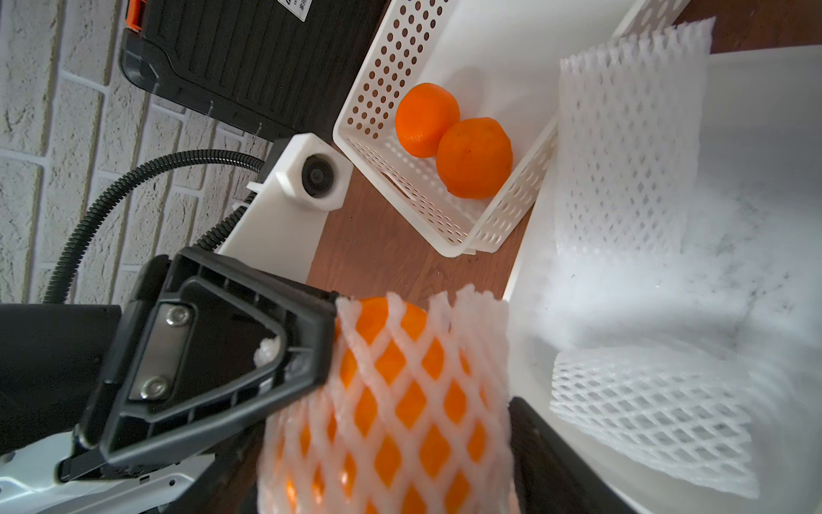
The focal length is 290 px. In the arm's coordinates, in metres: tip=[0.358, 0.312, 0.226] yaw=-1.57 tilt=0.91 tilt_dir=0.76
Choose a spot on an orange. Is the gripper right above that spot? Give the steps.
Orange: at (426, 109)
Going straight down, the gripper lands at: (558, 343)
Gap right in the image: about -0.105 m
Gap up in the image: about 0.227 m
Image right, in the arm's axes = (cos(yaw), sin(yaw)) = (cos(-1.57), sin(-1.57)) = (0.001, -1.000)
Image up, in the arm's axes = (-sin(yaw), cos(yaw)) = (1.000, 0.001)
Move = gap right * image right + gap up * image up = -0.105 * (0.001, -1.000) + 0.227 * (1.000, 0.001) = (0.227, 0.105) m
Target = tip + move = (0.358, 0.312) + (0.227, 0.105) = (0.585, 0.417) m
Distance to move = sqrt(0.227^2 + 0.105^2) = 0.250 m
Lined up (within 0.02 m)? 0.250 >= 0.02, so no
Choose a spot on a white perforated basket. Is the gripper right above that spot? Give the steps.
White perforated basket: at (489, 49)
Going straight down, the gripper lands at: (558, 343)
Gap right in the image: about -0.050 m
Gap up in the image: about 0.297 m
Image right, in the arm's axes = (cos(yaw), sin(yaw)) = (cos(-1.57), sin(-1.57)) = (0.001, -1.000)
Image up, in the arm's axes = (-sin(yaw), cos(yaw)) = (1.000, 0.001)
Move = gap right * image right + gap up * image up = -0.050 * (0.001, -1.000) + 0.297 * (1.000, 0.001) = (0.297, 0.050) m
Target = tip + move = (0.358, 0.312) + (0.297, 0.050) = (0.655, 0.362) m
Distance to move = sqrt(0.297^2 + 0.050^2) = 0.301 m
Lined up (within 0.02 m)? 0.301 >= 0.02, so no
